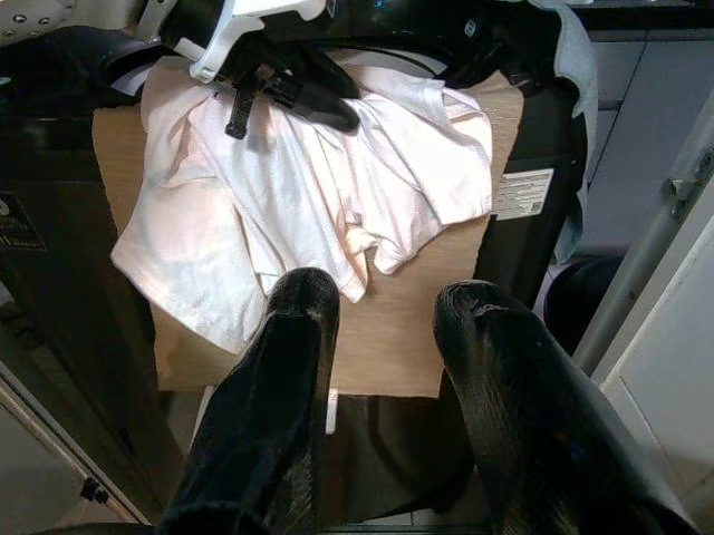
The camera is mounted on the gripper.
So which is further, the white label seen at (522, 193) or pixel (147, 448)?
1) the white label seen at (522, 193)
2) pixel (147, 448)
2) pixel (147, 448)

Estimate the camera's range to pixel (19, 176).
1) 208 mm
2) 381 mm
2) 381 mm

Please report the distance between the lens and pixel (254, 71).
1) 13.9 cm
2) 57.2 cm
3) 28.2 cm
3) 28.2 cm

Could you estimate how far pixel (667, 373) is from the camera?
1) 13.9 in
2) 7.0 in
1) 13.9 in

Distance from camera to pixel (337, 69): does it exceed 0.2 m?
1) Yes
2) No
1) Yes

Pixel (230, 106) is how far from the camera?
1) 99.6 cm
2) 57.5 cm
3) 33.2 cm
3) 33.2 cm

